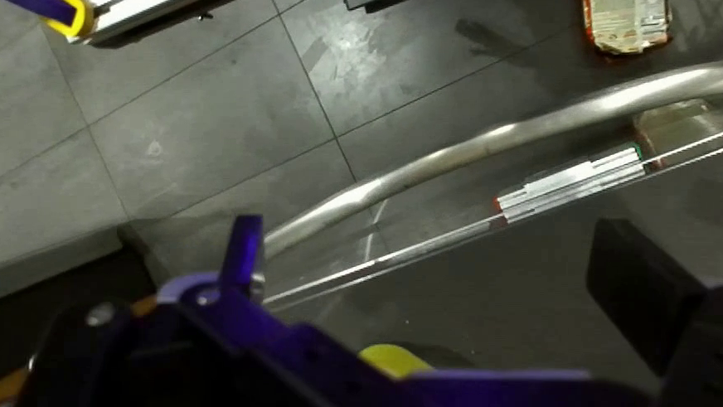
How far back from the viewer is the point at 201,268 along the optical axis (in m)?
1.47

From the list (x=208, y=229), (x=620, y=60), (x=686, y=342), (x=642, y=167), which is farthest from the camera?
(x=208, y=229)

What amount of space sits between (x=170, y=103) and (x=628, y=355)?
1.25 metres

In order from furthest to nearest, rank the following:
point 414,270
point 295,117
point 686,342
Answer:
point 295,117, point 414,270, point 686,342

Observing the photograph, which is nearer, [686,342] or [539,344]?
[686,342]

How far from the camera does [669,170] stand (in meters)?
0.38

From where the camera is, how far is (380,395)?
85 mm

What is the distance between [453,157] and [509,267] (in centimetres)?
11.3

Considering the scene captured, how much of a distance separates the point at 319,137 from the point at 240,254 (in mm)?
1220

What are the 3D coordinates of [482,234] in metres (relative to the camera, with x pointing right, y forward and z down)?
(0.080, 0.416, 0.021)

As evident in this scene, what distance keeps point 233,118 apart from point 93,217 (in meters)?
0.49

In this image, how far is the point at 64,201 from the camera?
1.56 m

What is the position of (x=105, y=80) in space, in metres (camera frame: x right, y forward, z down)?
(-0.642, 1.472, -0.308)

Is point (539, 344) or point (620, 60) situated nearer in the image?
point (539, 344)

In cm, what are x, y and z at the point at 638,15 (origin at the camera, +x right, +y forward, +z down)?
(48.4, 109.4, -33.2)

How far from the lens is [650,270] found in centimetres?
13.9

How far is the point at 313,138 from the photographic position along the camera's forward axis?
4.411 ft

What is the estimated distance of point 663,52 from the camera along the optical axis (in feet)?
3.74

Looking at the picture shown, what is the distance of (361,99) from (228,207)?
0.41 metres

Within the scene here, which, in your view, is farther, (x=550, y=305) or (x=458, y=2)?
(x=458, y=2)

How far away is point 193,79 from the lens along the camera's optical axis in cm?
140.5

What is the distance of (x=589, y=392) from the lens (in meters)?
0.10

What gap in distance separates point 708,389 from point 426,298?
34.7 cm
